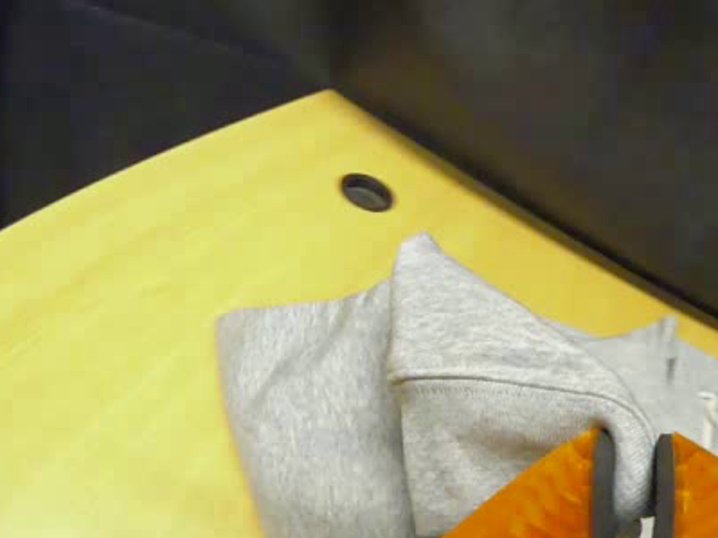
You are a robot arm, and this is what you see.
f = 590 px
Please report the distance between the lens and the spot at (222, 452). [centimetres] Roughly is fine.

Depth: 30 centimetres.

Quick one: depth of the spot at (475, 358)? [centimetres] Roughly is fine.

The depth is 16 centimetres.

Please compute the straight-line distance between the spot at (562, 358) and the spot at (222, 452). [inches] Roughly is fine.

It comes to 9 inches.

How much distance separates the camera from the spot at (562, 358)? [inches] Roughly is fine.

6 inches.

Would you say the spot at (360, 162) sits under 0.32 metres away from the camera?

no

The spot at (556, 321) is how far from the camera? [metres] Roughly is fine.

0.46 metres, roughly.

